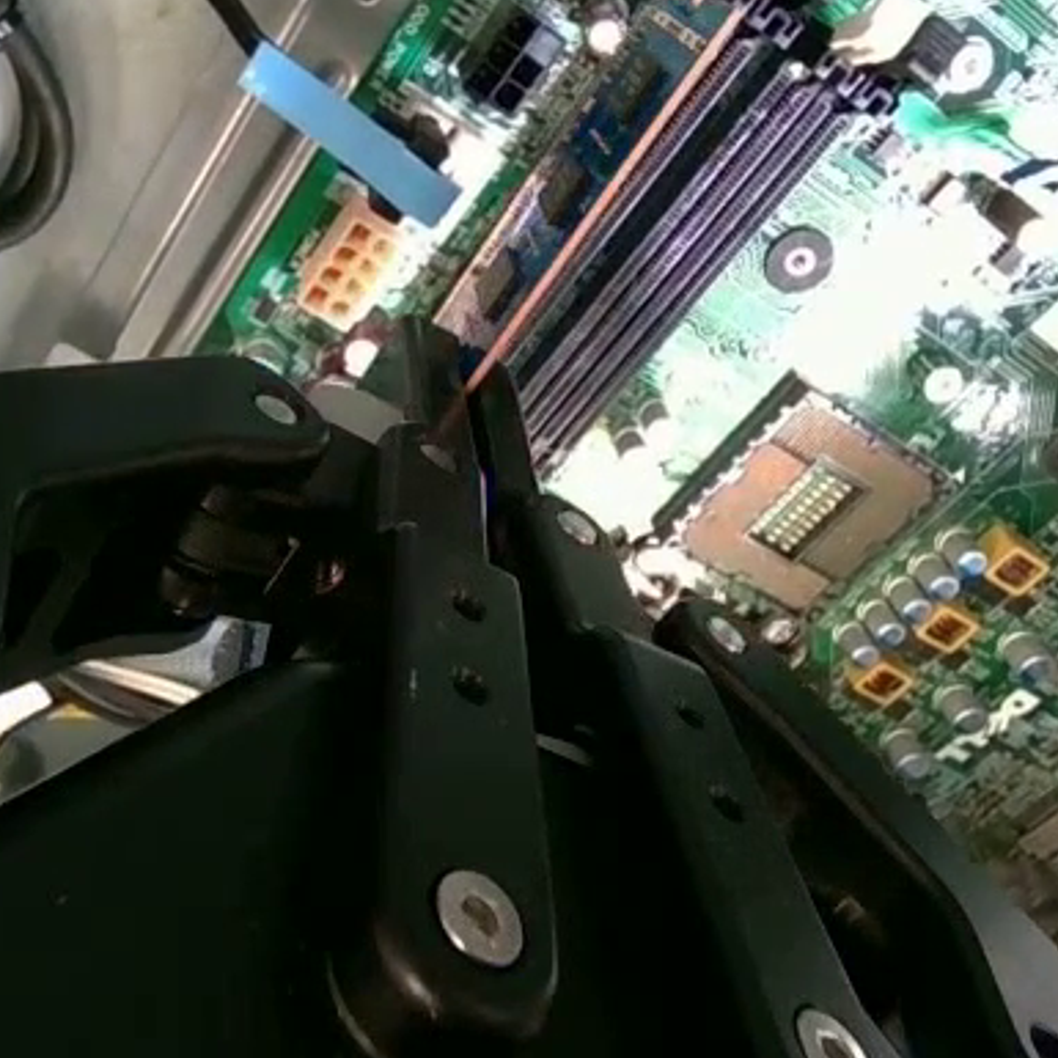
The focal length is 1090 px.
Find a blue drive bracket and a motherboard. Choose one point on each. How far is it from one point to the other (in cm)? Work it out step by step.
Blue drive bracket: at (273, 78), depth ~ 15.8 cm
Motherboard: at (842, 92), depth ~ 15.9 cm
Difference across the image ~ 8.4 cm
Depth difference = 15.9 - 15.8 = 0.1 cm
Straight-line distance = sqrt(difference across the image**2 + depth difference**2) = sqrt(8.4**2 + 0.1**2) = 8.4 cm
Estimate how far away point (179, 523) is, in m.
0.105
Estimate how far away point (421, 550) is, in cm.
10.0
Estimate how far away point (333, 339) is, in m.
0.193
